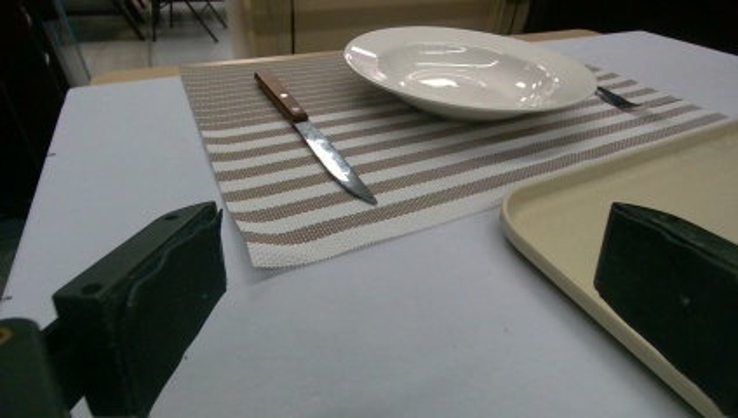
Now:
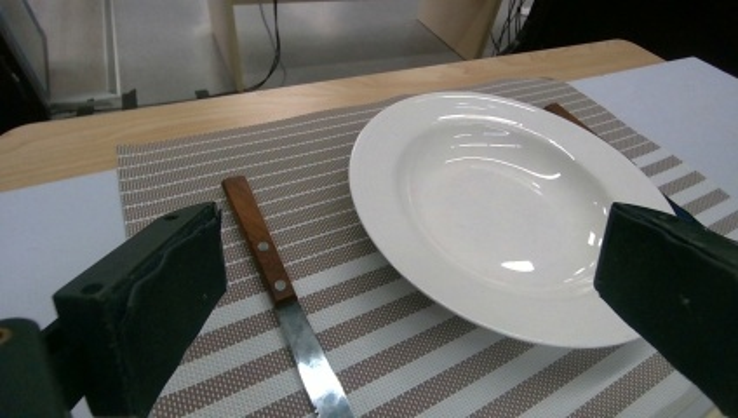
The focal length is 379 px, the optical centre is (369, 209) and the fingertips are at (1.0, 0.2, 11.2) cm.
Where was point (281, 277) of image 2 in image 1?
[296, 106]
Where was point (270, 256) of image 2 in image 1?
[290, 99]
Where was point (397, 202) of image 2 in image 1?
[382, 69]
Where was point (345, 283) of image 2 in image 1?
[347, 118]
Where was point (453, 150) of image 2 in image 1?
[424, 60]
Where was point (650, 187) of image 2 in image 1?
[584, 73]
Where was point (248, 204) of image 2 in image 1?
[273, 80]
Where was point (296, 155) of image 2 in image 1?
[309, 71]
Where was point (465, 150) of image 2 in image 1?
[434, 61]
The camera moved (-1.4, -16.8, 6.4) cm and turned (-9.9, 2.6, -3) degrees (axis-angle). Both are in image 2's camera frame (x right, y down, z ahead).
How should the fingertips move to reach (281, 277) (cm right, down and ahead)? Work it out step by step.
Match in image 1: (296, 106)
Lens distortion: small
Without the rotation = (296, 106) rotated by (9.9, -2.6, 3) degrees = (280, 25)
Shift in y = 25 − 277 = -252 px
Pixels from centre = 25 − 209 = -184 px
Depth = (focal length × move down − pixels from centre × move ahead) / shift = (379 × (-16.8) − (-184) × 6.4) / (-252) = (-6367.2 − (-1177.6)) / (-252) = -5189.6 / (-252) = 20.6 cm
Right of the camera = (x − centre x) × depth / focal length = (281 − 369) × 20.6 / 379 = -4.8 cm
Down from the camera = (y − centre y) × depth / focal length = (277 − 209) × 20.6 / 379 = 3.7 cm
From the fingertips = (right, down, depth) − fingertips = (-4.8, 3.7, 20.6) − (1.0, 0.2, 11.2) = (-5.8, 3.5, 9.4) cm
Between the fingers? no
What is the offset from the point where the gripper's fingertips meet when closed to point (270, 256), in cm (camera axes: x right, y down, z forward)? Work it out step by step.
Match in image 1: (290, 99)
Lens distortion: small
Without the rotation = (290, 99) rotated by (9.9, -2.6, 3) degrees = (274, 17)
Shift in y = 17 − 256 = -239 px
Pixels from centre = 17 − 209 = -192 px
Depth = (focal length × move down − pixels from centre × move ahead) / shift = (379 × (-16.8) − (-192) × 6.4) / (-239) = (-6367.2 − (-1228.8)) / (-239) = -5138.4 / (-239) = 21.5 cm
Right of the camera = (x − centre x) × depth / focal length = (270 − 369) × 21.5 / 379 = -5.6 cm
Down from the camera = (y − centre y) × depth / focal length = (256 − 209) × 21.5 / 379 = 2.7 cm
From the fingertips = (right, down, depth) − fingertips = (-5.6, 2.7, 21.5) − (1.0, 0.2, 11.2) = (-6.6, 2.5, 10.3) cm
Between the fingers? no
